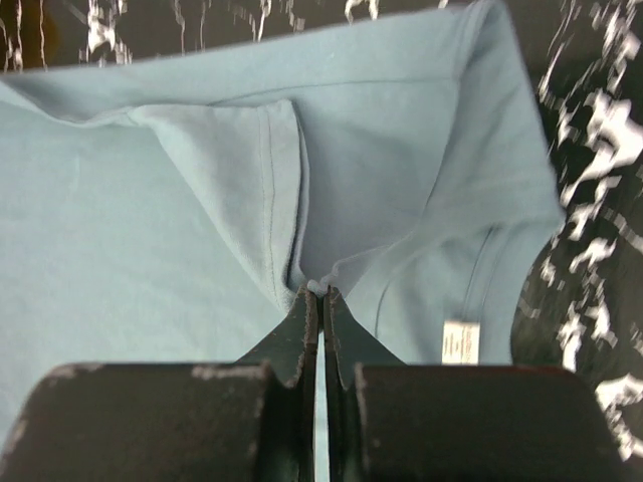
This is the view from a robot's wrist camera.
Measure the straight-line distance from point column 66, row 283 to point column 491, row 357. Measure in mm. No need to be exact. Just the number.

342

What is the depth value of point column 103, row 136, in mm? No need to be exact. Just the number.

314

Kindly provide the distance between point column 392, row 276 and point column 470, row 229. Measure in mm. No need to be exact. Just the number.

55

Point column 341, row 90 further away than point column 66, row 283? Return a boolean.

false

Find the depth of point column 491, row 357. Measure in mm. No need to be exact. Just the number.

233

Could you estimate how far point column 392, row 276 is from the camera, in mm? No need to be exact. Just the number.

249

Point column 404, row 307 — depth, in mm? No need to be exact. Just the number.

247

